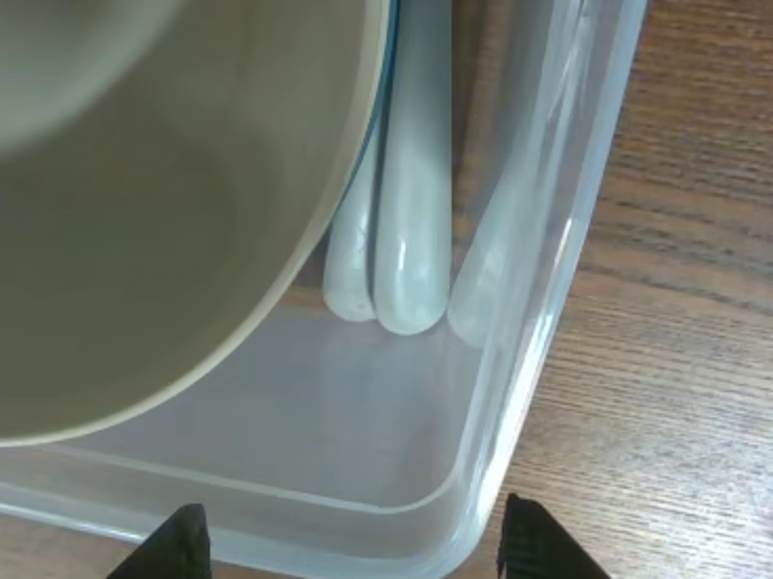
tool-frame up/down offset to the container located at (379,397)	5.1 centimetres down
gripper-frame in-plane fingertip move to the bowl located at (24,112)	8.5 centimetres to the left and 3.9 centimetres up
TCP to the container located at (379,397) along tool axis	11.4 centimetres
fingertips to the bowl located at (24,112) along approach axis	11.4 centimetres
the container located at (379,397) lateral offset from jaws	1.2 centimetres to the right
